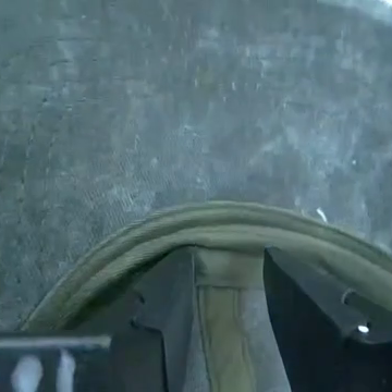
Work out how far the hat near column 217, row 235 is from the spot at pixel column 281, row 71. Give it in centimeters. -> About 6.5 centimeters.
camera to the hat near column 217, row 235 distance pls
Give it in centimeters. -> About 11.6 centimeters.
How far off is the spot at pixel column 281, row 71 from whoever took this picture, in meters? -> About 0.130 meters.
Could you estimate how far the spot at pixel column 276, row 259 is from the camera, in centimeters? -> About 9.4 centimeters.
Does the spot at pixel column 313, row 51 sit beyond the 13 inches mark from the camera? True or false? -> False.
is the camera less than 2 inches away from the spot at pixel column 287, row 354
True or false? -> False.
